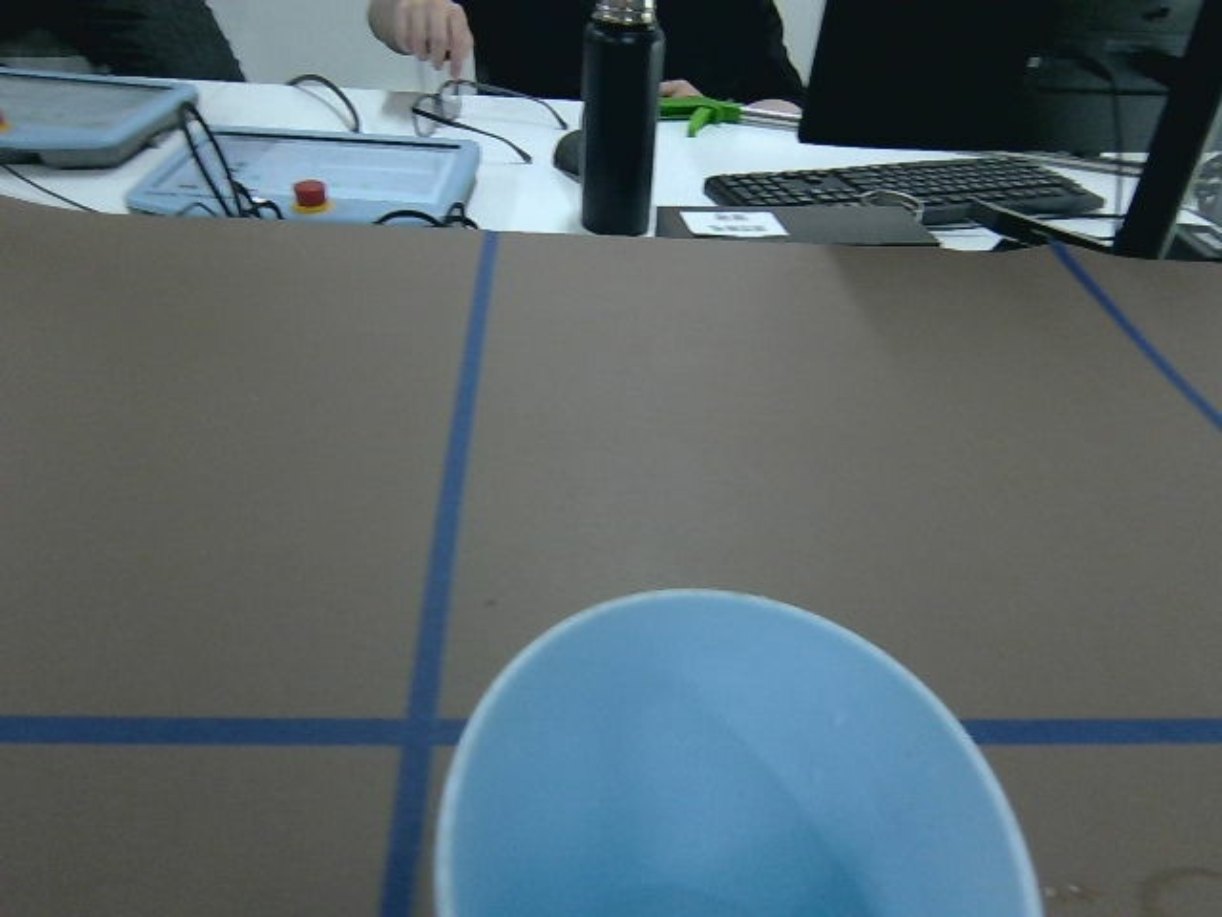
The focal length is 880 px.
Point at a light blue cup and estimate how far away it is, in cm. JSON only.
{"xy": [812, 765], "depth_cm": 16.8}
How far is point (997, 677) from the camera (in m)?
0.320
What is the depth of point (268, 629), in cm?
31.8
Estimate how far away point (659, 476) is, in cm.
40.1
